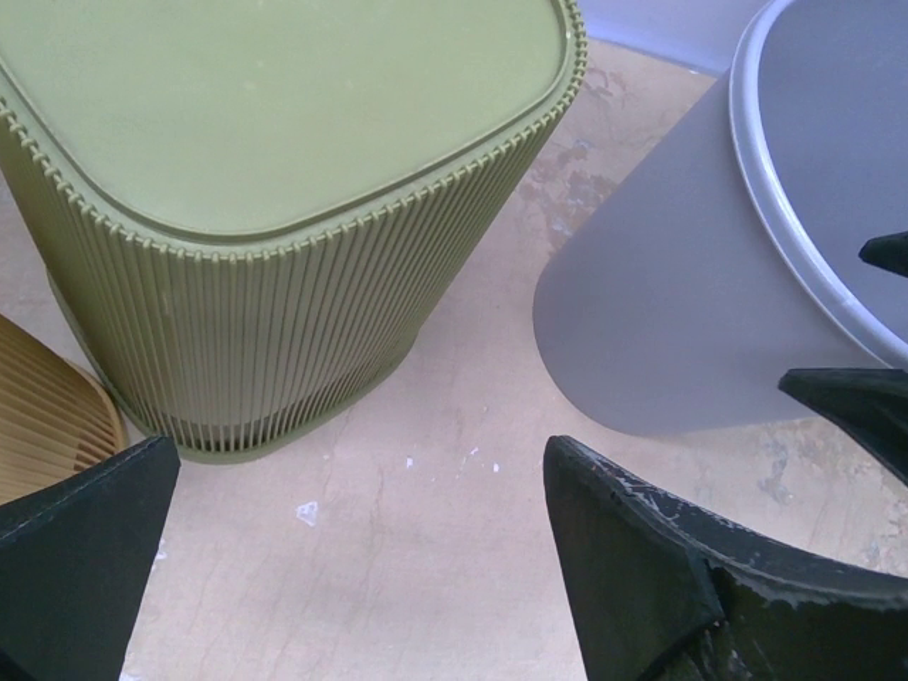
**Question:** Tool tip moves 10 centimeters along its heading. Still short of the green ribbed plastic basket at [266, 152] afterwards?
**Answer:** No

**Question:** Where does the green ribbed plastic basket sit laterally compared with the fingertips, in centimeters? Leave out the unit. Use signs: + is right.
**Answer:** -3.0

